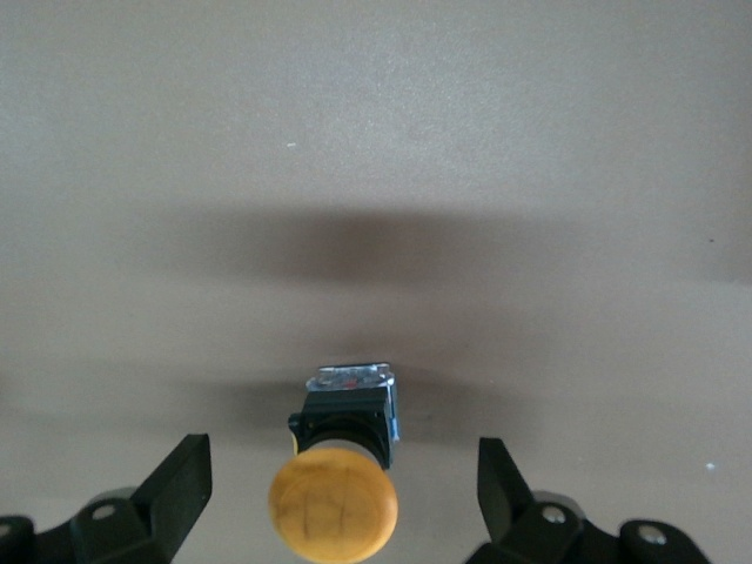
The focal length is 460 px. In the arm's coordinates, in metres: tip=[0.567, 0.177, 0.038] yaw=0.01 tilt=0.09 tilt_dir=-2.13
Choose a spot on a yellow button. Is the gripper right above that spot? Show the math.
Yellow button: pixel (333, 499)
Where the gripper would land: (348, 449)
Gap right in the picture ≈ -0.001 m
Gap up in the picture ≈ 0.003 m
Picture right, in the arm's axes = (cos(yaw), sin(yaw)) = (cos(0.01), sin(0.01)) = (1.000, 0.010)
Picture up, in the arm's axes = (-sin(yaw), cos(yaw)) = (-0.010, 1.000)
Move = gap right × picture right + gap up × picture up = -0.001 × (1.000, 0.010) + 0.003 × (-0.010, 1.000) = (-0.001, 0.003) m
Target = tip + move = (0.567, 0.177) + (-0.001, 0.003) = (0.566, 0.180) m
Distance to move = √((-0.001)² + 0.003²) = 0.003 m
Lined up (within 0.02 m)? 0.003 < 0.02, so yes
